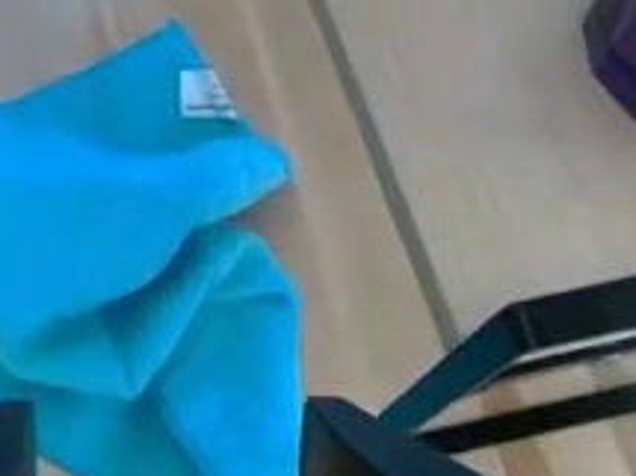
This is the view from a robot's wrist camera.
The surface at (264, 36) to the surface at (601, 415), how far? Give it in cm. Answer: 21.7 cm
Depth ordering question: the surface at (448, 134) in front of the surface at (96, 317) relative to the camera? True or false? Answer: true
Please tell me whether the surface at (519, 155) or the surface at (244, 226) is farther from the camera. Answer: the surface at (244, 226)
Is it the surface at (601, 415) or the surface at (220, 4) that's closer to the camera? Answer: the surface at (601, 415)
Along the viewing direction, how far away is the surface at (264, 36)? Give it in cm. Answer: 46.0 cm
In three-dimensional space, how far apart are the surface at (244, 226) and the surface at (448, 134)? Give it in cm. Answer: 16.0 cm
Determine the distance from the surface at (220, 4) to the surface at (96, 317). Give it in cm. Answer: 18.7 cm
